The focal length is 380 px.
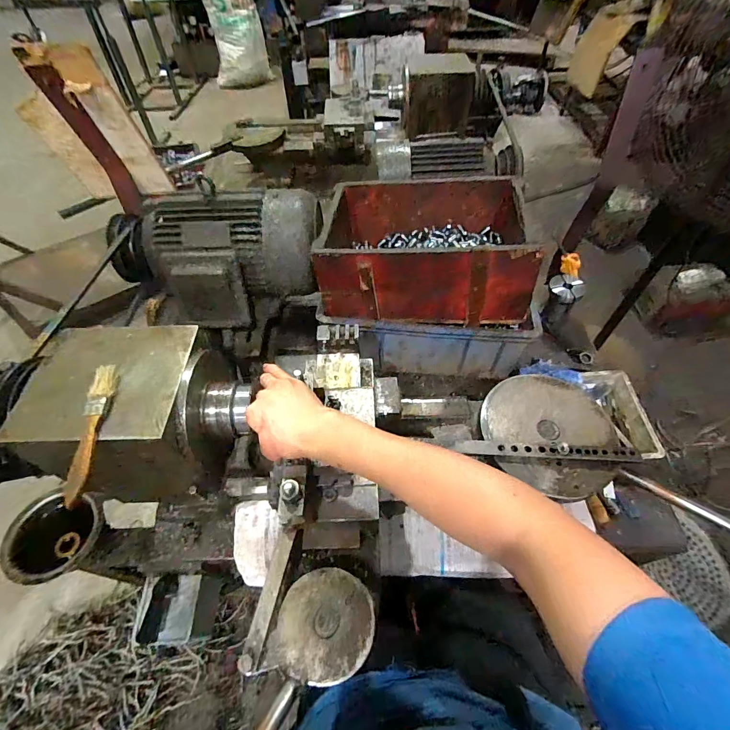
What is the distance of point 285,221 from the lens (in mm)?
672

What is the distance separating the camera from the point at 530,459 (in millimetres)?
525

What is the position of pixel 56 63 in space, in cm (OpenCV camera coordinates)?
(-50.4, -49.3, 62.2)

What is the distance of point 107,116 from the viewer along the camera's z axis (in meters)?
0.712

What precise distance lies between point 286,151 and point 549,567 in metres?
1.331

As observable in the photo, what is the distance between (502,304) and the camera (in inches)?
25.52

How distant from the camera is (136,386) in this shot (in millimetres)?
432

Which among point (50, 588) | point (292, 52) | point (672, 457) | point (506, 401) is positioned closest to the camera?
point (506, 401)

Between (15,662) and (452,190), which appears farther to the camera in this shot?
(15,662)

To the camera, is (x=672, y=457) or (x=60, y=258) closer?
(x=672, y=457)

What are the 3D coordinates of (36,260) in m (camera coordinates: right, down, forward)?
(-1.628, -0.516, 1.885)

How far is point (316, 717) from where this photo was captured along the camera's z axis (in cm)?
49.9

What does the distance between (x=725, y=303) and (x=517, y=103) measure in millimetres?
1512

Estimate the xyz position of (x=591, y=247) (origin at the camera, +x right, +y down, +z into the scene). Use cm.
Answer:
(145.1, -75.2, 243.6)

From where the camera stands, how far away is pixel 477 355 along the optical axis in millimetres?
741

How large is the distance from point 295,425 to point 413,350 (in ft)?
1.324

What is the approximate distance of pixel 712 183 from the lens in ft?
5.759

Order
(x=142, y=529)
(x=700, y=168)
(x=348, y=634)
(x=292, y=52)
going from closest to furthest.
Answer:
1. (x=348, y=634)
2. (x=142, y=529)
3. (x=700, y=168)
4. (x=292, y=52)

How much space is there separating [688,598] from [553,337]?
3.494 ft

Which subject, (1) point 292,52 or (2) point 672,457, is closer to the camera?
(2) point 672,457

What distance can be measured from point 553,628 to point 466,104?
1251 mm

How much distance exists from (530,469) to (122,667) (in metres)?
1.215

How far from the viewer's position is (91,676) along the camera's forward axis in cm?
97.6
